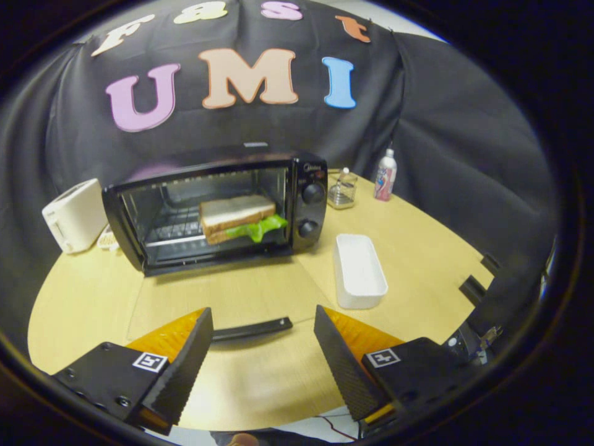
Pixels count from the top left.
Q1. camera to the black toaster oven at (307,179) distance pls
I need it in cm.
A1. 27.8 cm

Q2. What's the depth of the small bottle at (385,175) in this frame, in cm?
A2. 56.5 cm

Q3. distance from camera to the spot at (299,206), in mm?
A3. 297 mm

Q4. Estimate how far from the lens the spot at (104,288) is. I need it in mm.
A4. 230 mm

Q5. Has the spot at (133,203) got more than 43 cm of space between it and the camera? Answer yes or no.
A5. no

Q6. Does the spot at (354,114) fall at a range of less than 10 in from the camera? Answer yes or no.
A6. no

